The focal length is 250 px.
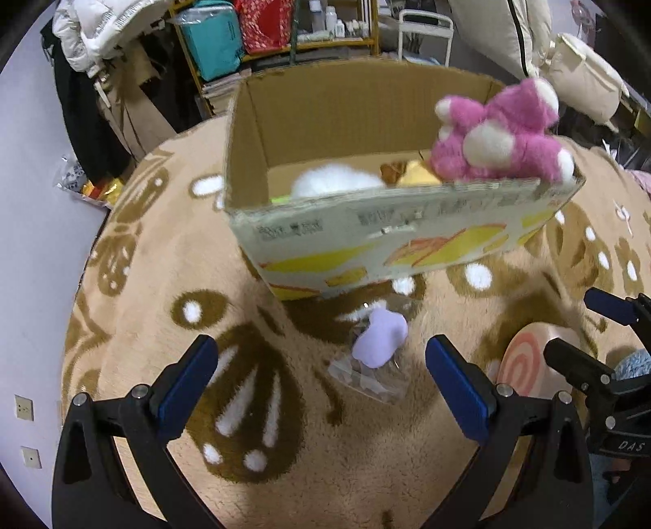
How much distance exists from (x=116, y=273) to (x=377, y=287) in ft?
0.955

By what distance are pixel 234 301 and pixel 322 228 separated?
4.48 inches

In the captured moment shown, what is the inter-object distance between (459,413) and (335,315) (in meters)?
0.123

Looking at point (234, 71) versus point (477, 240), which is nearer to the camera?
point (477, 240)

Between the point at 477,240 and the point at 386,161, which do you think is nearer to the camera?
the point at 477,240

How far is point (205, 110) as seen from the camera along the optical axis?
78.1cm

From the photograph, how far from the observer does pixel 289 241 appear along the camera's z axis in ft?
0.347

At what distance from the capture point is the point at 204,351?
0.296 feet

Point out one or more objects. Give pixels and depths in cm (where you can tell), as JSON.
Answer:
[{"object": "white plush", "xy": [329, 183], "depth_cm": 12.2}, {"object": "open cardboard box", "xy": [366, 240], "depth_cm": 11.9}, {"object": "yellow plush", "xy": [414, 176], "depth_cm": 17.6}, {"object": "cluttered shelf", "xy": [284, 36]}, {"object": "pink plush", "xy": [500, 138], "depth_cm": 10.2}, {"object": "pink swirl-roll cushion", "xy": [525, 361], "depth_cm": 11.8}]

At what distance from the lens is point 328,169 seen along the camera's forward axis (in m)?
0.127

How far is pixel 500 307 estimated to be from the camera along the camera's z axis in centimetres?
17.2

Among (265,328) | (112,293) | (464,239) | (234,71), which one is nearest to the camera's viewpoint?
(464,239)

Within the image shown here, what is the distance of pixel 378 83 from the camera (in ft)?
0.552

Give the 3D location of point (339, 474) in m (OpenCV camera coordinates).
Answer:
(0.012, 0.144, 0.128)

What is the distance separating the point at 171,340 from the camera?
175 millimetres

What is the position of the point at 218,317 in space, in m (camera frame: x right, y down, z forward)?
(-0.080, 0.040, 0.180)

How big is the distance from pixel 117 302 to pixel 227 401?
177 millimetres

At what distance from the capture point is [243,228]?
91 millimetres
